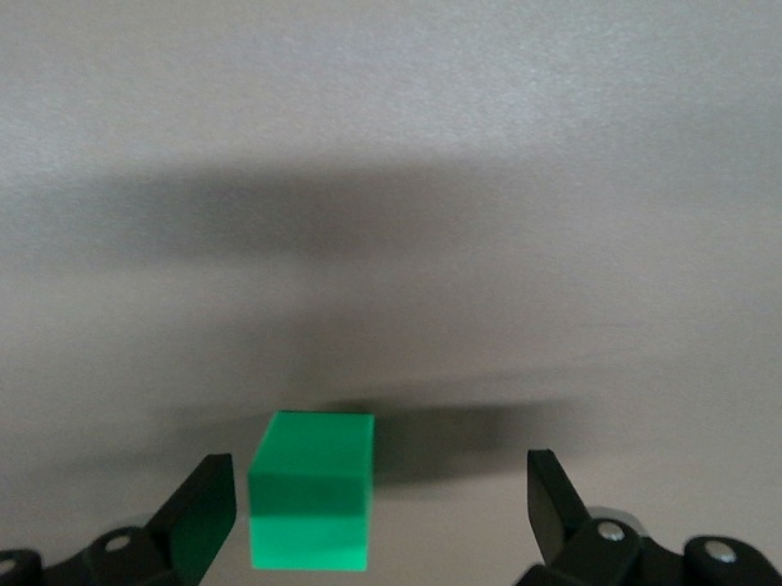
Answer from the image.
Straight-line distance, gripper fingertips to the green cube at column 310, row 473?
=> 2.8 cm away.
